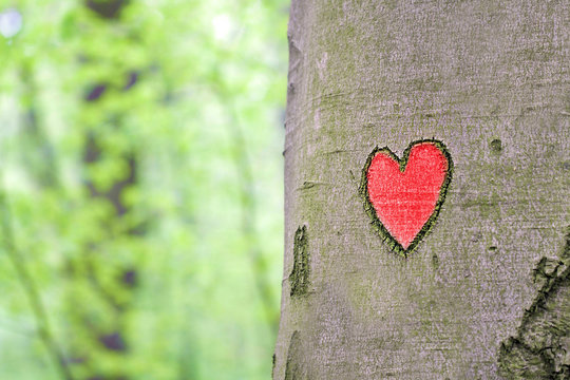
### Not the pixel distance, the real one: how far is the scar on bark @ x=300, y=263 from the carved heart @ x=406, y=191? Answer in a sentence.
The straight-line distance between the scar on bark @ x=300, y=263 and the carved heart @ x=406, y=191 is 0.134 m.

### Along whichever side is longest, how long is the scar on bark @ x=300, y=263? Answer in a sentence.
The actual length of the scar on bark @ x=300, y=263 is close to 0.069 m.

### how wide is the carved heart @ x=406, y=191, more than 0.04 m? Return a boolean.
true

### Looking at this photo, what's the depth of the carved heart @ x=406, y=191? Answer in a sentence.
The carved heart @ x=406, y=191 is at a depth of 0.794 m.

